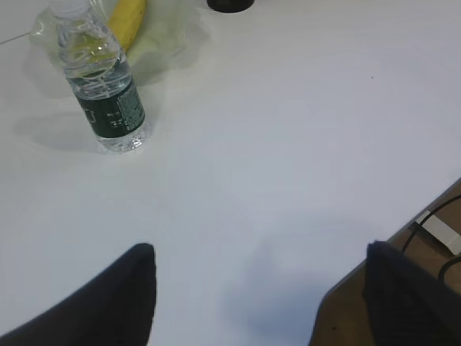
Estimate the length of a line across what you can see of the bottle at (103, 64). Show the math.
Actual size ≈ 5.6 cm
Edges: (66, 77), (124, 57)
Size in the image = √((124 - 66)² + (77 - 57)²) = 61 px
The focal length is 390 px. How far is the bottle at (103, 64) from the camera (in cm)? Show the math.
Depth = focal length × actual size / size in the image = 390 × 5.6 / 61 = 35.8 cm
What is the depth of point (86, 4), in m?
0.335
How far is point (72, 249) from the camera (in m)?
0.375
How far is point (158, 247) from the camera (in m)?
0.374
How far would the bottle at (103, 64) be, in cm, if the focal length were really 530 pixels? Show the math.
Depth = focal length × actual size / size in the image = 530 × 5.6 / 61 = 48.7 cm
